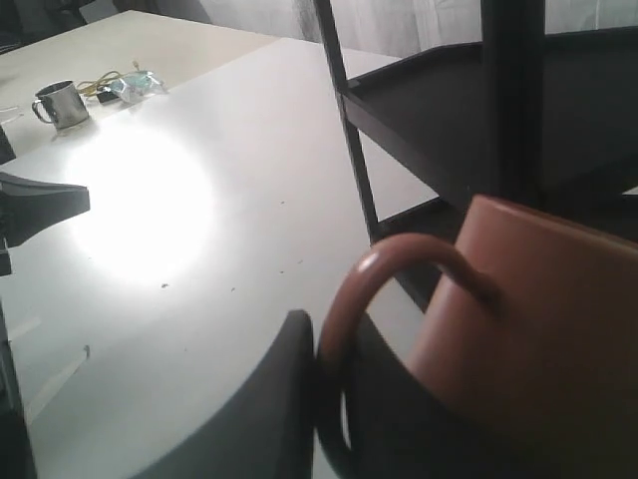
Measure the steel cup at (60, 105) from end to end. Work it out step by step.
True size ≈ 10.4 cm
Opposite edges: (38, 117), (80, 96)
Size in pixels = sqrt((80 - 38)^2 + (117 - 96)^2) = 47 px
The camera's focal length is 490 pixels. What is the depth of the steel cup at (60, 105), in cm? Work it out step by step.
Depth = focal length * true size / size in pixels = 490 * 10.4 / 47 = 108.4 cm
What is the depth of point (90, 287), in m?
0.597
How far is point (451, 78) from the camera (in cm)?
39.9
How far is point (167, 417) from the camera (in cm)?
41.4
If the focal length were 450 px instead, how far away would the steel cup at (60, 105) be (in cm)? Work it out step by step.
Depth = focal length * true size / size in pixels = 450 * 10.4 / 47 = 99.6 cm
